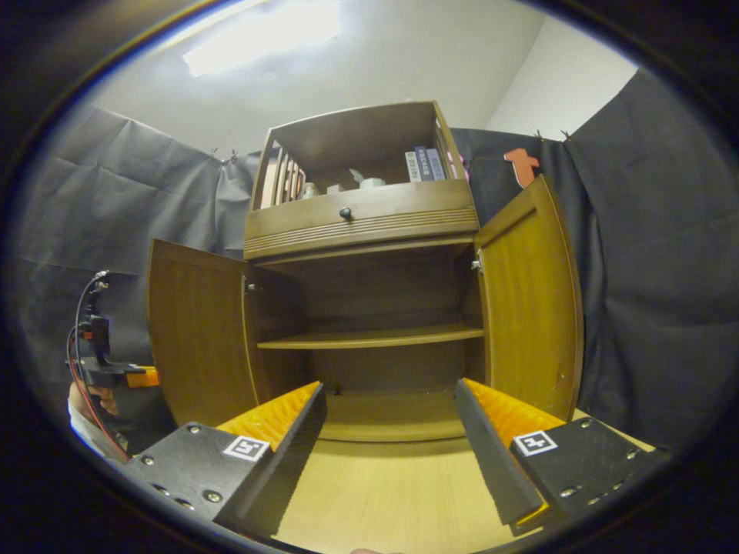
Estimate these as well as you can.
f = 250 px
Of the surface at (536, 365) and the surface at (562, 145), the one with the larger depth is the surface at (562, 145).
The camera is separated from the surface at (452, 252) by 24.4 inches.
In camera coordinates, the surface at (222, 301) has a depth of 17.4 inches.
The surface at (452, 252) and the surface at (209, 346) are 24.4 inches apart.
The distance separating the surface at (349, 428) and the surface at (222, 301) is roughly 19.1 inches.
